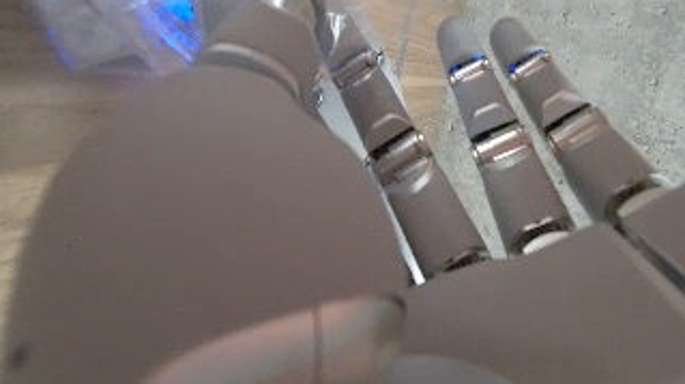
Q: Tell me how far into the scene the surface at (71,140) sits, measured from the camera. Use cm.
A: 17.8 cm
Q: For the log: distance between the surface at (11,108) and the surface at (636,305) (cm)?
A: 17.2 cm
Q: What depth does the camera see the surface at (636,305) at (cm)?
A: 5.7 cm
Q: Estimate how far from the lens the surface at (7,121) is. Use cm.
A: 15.8 cm
Q: I'd like the distance from the camera to the surface at (456,149). Use cm.
A: 70.7 cm
Q: Let me know the depth of the surface at (503,207). Use cm.
A: 11.0 cm
Q: Tell me how far into the scene the surface at (460,179) sits, measured from the camera. Use cm.
A: 71.3 cm
